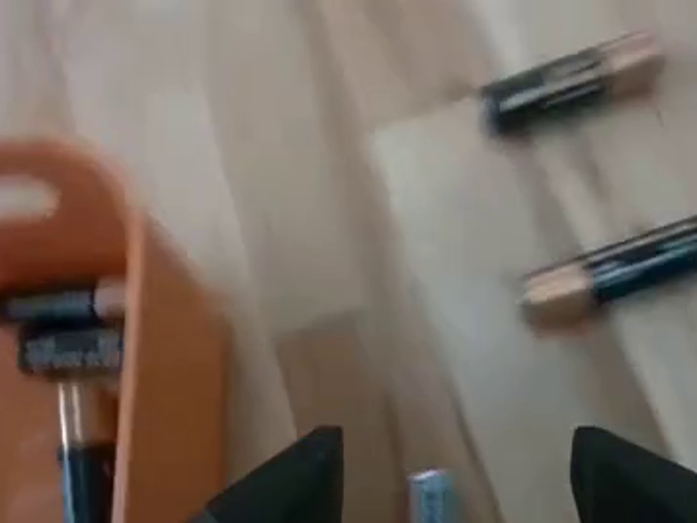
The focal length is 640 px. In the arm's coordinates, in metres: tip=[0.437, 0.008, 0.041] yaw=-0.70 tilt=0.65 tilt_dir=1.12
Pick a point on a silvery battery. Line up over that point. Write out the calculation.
Silvery battery: pixel (434, 500)
Spot straight below the gripper: (490, 480)
Error right in the picture ≈ -0.014 m
Error up in the picture ≈ -0.005 m
Picture right, in the arm's axes = (cos(yaw), sin(yaw)) = (cos(-0.70), sin(-0.70)) = (0.765, -0.644)
Picture up, in the arm's axes = (-sin(yaw), cos(yaw)) = (0.644, 0.765)
Move = error right × picture right + error up × picture up = -0.014 × (0.765, -0.644) + (-0.005) × (0.644, 0.765) = (-0.014, 0.005) m
Target = tip + move = (0.437, 0.008) + (-0.014, 0.005) = (0.423, 0.013) m
Distance to move = √((-0.014)² + 0.005²) = 0.015 m
Lined up already (within 0.02 m)? 0.015 < 0.02, so yes
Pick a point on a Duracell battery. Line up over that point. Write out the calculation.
Duracell battery: pixel (612, 71)
Spot straight below the gripper: (490, 480)
Error right in the picture ≈ 0.039 m
Error up in the picture ≈ 0.111 m
Picture right, in the arm's axes = (cos(yaw), sin(yaw)) = (cos(-0.70), sin(-0.70)) = (0.765, -0.644)
Picture up, in the arm's axes = (-sin(yaw), cos(yaw)) = (0.644, 0.765)
Move = error right × picture right + error up × picture up = 0.039 × (0.765, -0.644) + 0.111 × (0.644, 0.765) = (0.101, 0.060) m
Target = tip + move = (0.437, 0.008) + (0.101, 0.060) = (0.538, 0.068) m
Distance to move = √(0.101² + 0.060²) = 0.117 m
Lined up already (within 0.02 m)? 0.117 ≥ 0.02, so no
